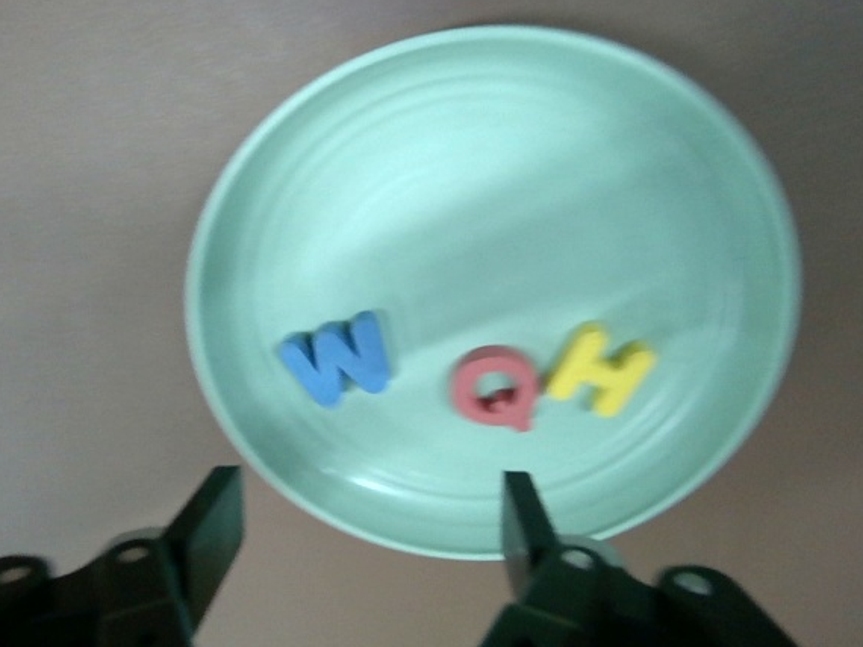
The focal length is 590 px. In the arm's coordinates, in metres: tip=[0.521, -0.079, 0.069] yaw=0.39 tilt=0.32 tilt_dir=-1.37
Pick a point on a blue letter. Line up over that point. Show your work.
Blue letter: at (338, 355)
Going straight down, the gripper lands at: (392, 382)
Gap right in the picture ≈ -0.020 m
Gap up in the picture ≈ 0.016 m
Picture right, in the arm's axes = (cos(yaw), sin(yaw)) = (cos(0.39), sin(0.39)) = (0.925, 0.380)
Picture up, in the arm's axes = (-sin(yaw), cos(yaw)) = (-0.380, 0.925)
Move = gap right · picture right + gap up · picture up = -0.020 · (0.925, 0.380) + 0.016 · (-0.380, 0.925) = (-0.025, 0.007) m
Target = tip + move = (0.521, -0.079) + (-0.025, 0.007) = (0.496, -0.072) m
Length of the move = √((-0.025)² + 0.007²) = 0.026 m
Lined up to begin with (within 0.02 m)? 0.026 ≥ 0.02, so no
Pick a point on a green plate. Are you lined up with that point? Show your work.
Green plate: at (510, 185)
Going straight down, the gripper lands at: (392, 382)
Gap right in the picture ≈ 0.040 m
Gap up in the picture ≈ 0.077 m
Picture right, in the arm's axes = (cos(yaw), sin(yaw)) = (cos(0.39), sin(0.39)) = (0.925, 0.380)
Picture up, in the arm's axes = (-sin(yaw), cos(yaw)) = (-0.380, 0.925)
Move = gap right · picture right + gap up · picture up = 0.040 · (0.925, 0.380) + 0.077 · (-0.380, 0.925) = (0.008, 0.086) m
Target = tip + move = (0.521, -0.079) + (0.008, 0.086) = (0.529, 0.007) m
Length of the move = √(0.008² + 0.086²) = 0.086 m
Lined up (within 0.02 m)? 0.086 ≥ 0.02, so no
